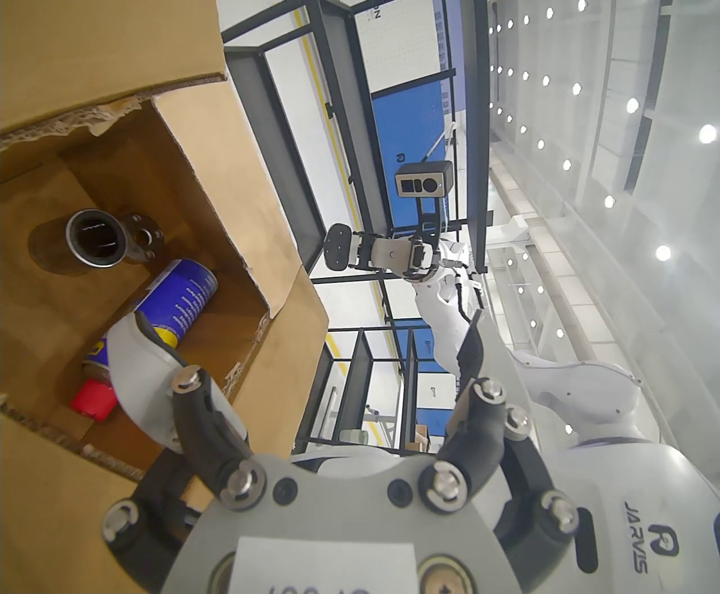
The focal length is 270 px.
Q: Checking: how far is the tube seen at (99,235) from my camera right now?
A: 23.8 centimeters
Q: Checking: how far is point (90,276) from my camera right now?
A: 26.9 centimeters
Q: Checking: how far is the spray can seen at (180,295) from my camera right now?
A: 30.1 centimeters
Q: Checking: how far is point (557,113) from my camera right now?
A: 402.0 centimeters
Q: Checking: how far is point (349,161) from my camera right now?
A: 75.2 centimeters
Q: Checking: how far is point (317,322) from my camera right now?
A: 42.8 centimeters
